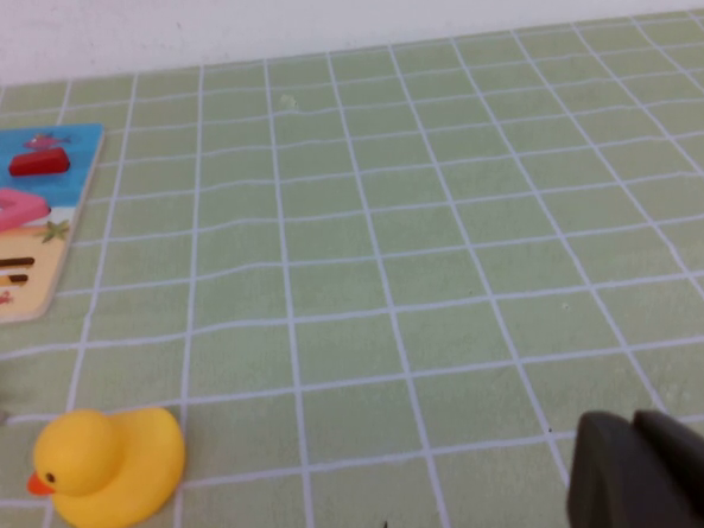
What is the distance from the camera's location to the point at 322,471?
0.32 meters

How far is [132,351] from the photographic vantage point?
367mm

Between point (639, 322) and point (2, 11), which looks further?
point (2, 11)

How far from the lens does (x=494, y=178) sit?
0.47 meters

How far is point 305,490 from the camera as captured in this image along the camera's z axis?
0.31m

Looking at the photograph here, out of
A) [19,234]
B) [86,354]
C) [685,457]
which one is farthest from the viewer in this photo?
[19,234]

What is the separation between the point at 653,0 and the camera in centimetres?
63.5

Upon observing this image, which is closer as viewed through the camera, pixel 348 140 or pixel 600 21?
pixel 348 140

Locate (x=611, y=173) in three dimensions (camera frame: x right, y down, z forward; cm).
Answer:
(16.8, -5.9, 47.3)

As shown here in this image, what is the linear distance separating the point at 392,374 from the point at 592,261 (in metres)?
0.14

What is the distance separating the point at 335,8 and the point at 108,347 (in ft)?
1.15

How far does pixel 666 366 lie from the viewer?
1.178 feet

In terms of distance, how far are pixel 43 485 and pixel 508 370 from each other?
219mm

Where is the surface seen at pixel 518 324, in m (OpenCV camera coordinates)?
(0.087, 0.032, 0.379)

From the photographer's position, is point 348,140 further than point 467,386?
Yes

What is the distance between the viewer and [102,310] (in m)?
0.39

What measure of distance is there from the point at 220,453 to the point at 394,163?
0.24 metres

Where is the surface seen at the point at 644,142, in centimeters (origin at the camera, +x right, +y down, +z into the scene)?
(19.8, -8.2, 49.7)

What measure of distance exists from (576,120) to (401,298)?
0.22 meters

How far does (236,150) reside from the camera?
1.654 ft

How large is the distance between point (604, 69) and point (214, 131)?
12.12 inches

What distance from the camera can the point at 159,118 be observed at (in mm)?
538

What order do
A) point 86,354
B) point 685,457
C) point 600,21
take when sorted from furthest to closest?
point 600,21, point 86,354, point 685,457
